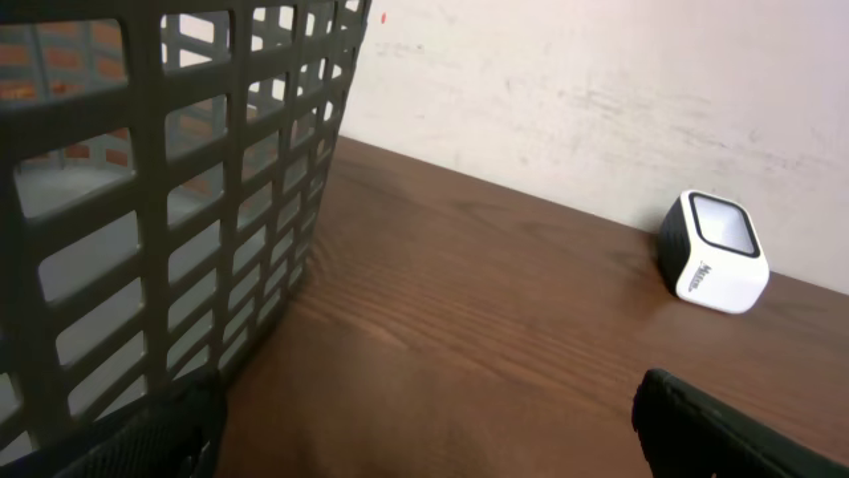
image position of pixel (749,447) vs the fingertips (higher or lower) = Lower.
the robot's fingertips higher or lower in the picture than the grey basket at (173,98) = Lower.
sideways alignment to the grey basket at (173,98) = Left 0.063 m.
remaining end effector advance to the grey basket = 0.040 m.
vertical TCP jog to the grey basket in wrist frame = Up 0.057 m.
